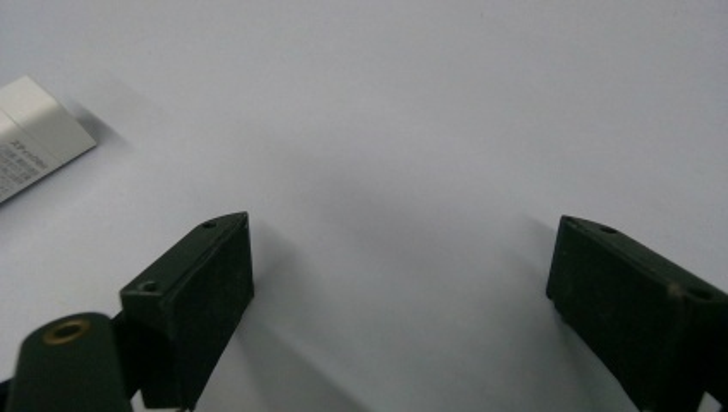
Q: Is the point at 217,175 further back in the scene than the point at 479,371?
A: Yes
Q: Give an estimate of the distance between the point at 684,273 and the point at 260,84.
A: About 5.2in
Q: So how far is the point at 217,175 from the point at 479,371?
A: About 3.7in
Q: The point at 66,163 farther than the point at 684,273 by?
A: About 2.3in
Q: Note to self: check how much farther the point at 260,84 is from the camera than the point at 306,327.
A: About 1.6in
